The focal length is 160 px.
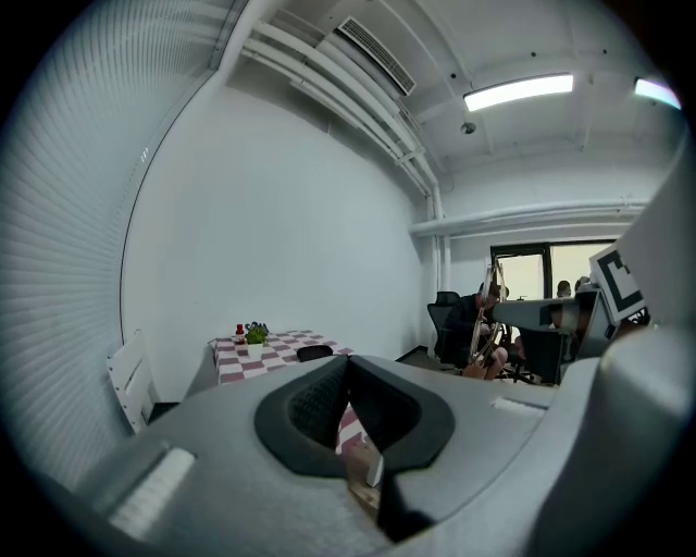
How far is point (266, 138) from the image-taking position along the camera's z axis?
942 mm

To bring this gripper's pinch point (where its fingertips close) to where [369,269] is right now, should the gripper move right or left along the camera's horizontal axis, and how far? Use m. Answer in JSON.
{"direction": "right", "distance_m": 0.225}

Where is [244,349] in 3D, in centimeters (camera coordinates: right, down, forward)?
(-49.7, 34.4, 68.7)

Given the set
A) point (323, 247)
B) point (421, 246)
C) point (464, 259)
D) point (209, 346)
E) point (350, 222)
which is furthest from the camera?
point (421, 246)

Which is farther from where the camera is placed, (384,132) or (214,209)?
(384,132)

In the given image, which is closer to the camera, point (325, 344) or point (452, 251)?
point (325, 344)

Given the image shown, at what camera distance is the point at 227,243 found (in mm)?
833

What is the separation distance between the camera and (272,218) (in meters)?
1.021

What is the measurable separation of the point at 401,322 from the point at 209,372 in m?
2.185

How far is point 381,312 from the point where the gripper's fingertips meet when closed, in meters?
1.831

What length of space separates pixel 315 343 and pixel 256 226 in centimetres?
80.8

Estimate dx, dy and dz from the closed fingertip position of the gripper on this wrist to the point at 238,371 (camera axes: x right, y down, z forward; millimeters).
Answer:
(-402, 285, 381)

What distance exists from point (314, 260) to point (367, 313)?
81.2 cm

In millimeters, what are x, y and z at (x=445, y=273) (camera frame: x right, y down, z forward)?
(1477, -77, 2264)

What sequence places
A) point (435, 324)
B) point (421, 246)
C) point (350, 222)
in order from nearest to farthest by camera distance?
point (350, 222)
point (435, 324)
point (421, 246)

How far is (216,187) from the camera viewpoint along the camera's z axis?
0.760 metres

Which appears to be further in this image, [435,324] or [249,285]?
[435,324]

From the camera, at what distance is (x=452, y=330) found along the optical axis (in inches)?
49.50

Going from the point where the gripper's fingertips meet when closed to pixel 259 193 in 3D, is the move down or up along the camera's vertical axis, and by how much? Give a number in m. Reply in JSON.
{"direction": "up", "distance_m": 0.624}

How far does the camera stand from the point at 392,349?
2.057 m

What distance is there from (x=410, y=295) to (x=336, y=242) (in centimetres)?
157.5

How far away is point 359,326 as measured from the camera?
5.276 feet

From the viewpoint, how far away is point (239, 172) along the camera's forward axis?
33.27 inches

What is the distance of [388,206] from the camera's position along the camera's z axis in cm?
204.0

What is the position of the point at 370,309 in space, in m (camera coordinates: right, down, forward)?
(0.248, 0.328, 1.726)

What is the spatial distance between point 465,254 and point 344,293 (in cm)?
208.2

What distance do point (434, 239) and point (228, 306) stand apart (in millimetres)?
2719
